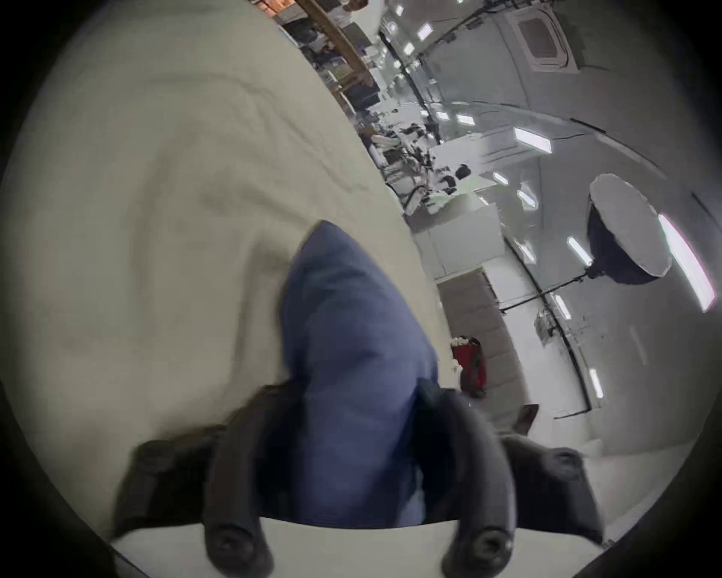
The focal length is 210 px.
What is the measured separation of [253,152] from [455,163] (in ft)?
20.666

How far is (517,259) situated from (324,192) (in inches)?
344.95

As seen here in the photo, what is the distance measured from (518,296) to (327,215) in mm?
7633

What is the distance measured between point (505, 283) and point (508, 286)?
187mm

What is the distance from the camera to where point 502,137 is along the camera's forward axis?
3986 millimetres

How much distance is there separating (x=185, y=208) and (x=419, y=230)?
3.514 m

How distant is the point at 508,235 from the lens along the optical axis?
7.237 m

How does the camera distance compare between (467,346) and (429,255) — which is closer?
(467,346)

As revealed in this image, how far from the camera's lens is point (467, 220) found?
2992 mm

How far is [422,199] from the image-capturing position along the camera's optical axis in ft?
9.790

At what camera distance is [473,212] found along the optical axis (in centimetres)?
289.4

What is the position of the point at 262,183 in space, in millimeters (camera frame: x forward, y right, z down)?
(127, -69, -73)

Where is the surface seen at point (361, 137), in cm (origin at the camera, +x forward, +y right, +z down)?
(290.0, -0.6, -245.3)

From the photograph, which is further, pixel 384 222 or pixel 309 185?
pixel 384 222

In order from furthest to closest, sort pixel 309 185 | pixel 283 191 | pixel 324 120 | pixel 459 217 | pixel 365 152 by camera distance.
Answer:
pixel 459 217
pixel 365 152
pixel 324 120
pixel 309 185
pixel 283 191

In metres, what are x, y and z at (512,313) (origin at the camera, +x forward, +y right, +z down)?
(5.663, 4.754, 0.746)

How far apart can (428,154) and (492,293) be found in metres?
2.173

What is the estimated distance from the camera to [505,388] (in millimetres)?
843

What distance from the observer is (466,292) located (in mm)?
1299

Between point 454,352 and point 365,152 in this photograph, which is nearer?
point 365,152

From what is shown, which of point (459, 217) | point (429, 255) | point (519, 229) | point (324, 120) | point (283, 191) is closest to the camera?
point (283, 191)

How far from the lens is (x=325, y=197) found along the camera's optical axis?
0.221 metres

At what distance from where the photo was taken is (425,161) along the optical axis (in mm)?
2499
